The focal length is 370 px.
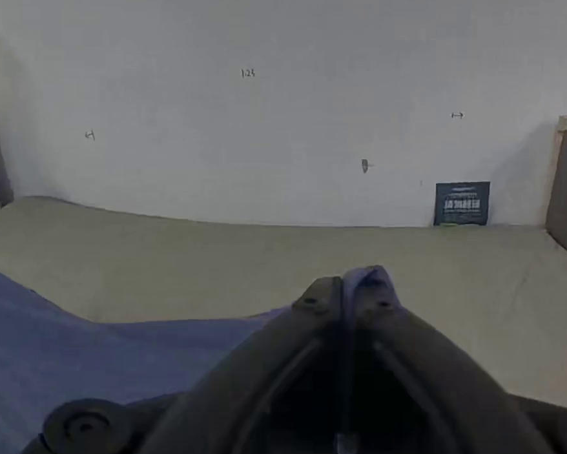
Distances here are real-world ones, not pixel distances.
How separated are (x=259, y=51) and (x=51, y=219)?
3.201 feet

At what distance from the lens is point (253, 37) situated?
929 mm

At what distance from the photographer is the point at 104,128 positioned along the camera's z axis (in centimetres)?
118.8

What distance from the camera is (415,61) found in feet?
2.85

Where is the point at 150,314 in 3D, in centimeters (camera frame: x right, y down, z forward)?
(-30.7, 21.3, 82.7)

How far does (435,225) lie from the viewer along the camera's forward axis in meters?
1.10

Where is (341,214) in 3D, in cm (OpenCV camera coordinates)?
(18.2, -3.9, 114.7)

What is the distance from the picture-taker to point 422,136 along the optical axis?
3.194 feet

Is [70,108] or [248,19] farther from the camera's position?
[70,108]

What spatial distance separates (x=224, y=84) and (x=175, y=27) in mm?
234

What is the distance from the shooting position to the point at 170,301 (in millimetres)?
867

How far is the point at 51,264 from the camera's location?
3.221 ft

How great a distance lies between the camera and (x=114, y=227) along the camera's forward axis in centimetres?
119.2

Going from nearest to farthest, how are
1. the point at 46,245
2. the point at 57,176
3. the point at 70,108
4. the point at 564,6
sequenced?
the point at 564,6 < the point at 46,245 < the point at 70,108 < the point at 57,176

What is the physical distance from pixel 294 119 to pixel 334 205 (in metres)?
0.29

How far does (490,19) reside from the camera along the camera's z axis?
75.9 cm

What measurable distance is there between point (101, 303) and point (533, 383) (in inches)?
36.35

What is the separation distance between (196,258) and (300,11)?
0.74 metres

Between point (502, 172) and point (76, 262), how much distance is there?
1299 mm

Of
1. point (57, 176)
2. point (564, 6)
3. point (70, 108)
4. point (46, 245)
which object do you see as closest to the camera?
point (564, 6)

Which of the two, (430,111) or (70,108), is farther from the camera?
(70,108)

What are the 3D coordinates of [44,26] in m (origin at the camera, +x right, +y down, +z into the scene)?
(-0.931, -0.646, 1.053)

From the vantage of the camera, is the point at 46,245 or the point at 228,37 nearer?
the point at 228,37
